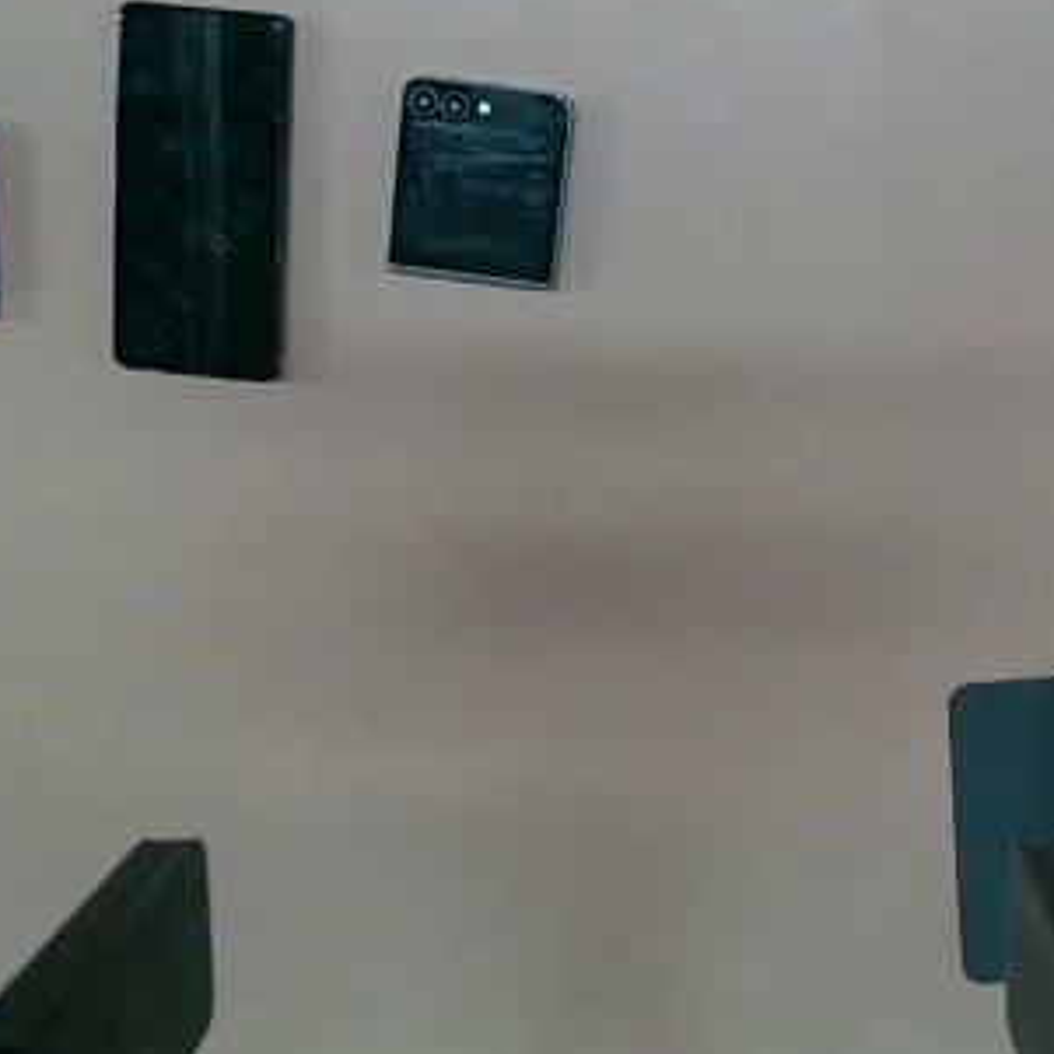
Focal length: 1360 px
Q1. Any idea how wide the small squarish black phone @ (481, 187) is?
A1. From the image, the width of the small squarish black phone @ (481, 187) is estimated at 7.3 cm.

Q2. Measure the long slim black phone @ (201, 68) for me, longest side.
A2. The actual length of the long slim black phone @ (201, 68) is close to 15.6 cm.

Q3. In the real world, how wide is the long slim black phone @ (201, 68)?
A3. A gripper closing on the long slim black phone @ (201, 68) needs an opening of about 7.2 cm.

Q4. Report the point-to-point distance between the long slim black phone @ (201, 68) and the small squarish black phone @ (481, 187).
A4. The real-world distance between the long slim black phone @ (201, 68) and the small squarish black phone @ (481, 187) is approximately 12.6 cm.

